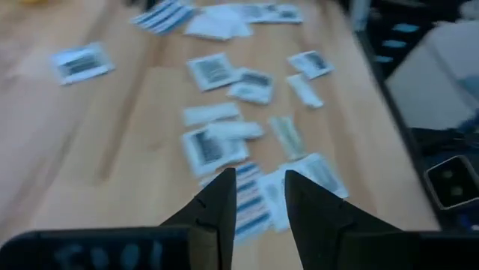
If the camera focused exactly on the white antiseptic packet located at (212, 70), would the blue-striped strip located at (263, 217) be blurred because it lies behind the focus or in front of the focus?
In front of the focus
Should the photographer's focus distance for the white antiseptic packet located at (212, 70) be set nearer or farther compared with that for the blue-striped strip?
Farther
